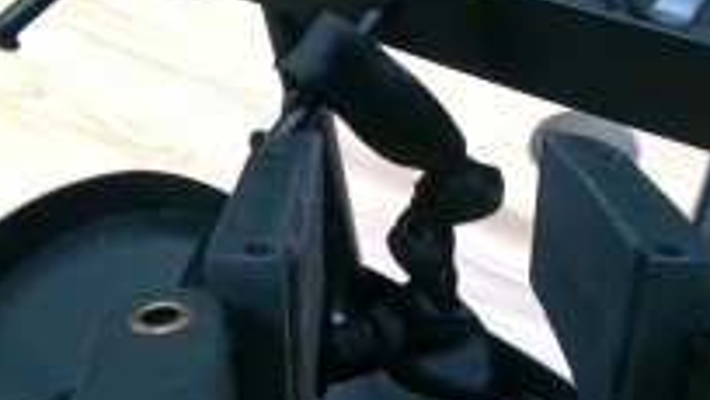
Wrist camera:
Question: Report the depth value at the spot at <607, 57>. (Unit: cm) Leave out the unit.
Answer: 12.8

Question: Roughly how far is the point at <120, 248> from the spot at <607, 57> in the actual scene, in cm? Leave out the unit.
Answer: 26.5

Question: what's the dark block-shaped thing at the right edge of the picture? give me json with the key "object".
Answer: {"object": "gripper jaw"}

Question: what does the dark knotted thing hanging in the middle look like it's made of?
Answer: it looks like it's made of black fabric.

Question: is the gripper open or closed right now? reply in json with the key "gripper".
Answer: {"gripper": "open"}

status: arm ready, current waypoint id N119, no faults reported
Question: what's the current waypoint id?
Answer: the current waypoint id is N119.

